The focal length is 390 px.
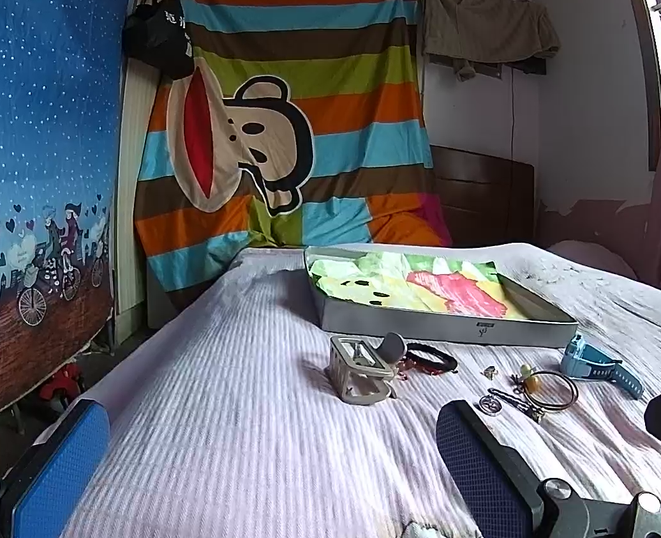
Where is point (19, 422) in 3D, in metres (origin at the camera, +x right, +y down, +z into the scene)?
(-0.816, 0.408, 0.740)

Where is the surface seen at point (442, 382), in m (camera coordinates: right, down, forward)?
(0.100, 0.096, 0.324)

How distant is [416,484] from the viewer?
0.648 feet

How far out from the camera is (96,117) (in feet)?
3.068

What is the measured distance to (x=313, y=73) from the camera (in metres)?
1.718

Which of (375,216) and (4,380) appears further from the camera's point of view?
(375,216)

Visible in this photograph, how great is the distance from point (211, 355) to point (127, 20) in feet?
4.450

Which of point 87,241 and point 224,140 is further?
point 224,140

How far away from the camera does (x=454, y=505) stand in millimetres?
182

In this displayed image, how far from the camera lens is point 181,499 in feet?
0.475

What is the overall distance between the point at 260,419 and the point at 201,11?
1927mm

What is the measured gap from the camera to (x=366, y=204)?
1628 mm

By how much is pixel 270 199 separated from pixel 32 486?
157.9 cm

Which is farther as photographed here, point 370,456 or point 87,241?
point 87,241

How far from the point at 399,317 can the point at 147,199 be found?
1.324 metres

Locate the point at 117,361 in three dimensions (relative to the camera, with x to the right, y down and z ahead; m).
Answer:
(-0.796, 0.346, 1.289)

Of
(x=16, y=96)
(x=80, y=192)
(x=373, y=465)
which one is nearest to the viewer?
(x=373, y=465)

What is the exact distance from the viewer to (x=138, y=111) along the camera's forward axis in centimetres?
130.6

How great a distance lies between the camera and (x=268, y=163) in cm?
163.7

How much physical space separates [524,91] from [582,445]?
2196 mm

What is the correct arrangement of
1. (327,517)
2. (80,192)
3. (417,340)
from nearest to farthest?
1. (327,517)
2. (417,340)
3. (80,192)

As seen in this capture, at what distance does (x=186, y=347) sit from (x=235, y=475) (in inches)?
6.86

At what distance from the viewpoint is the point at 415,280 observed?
61.3 centimetres
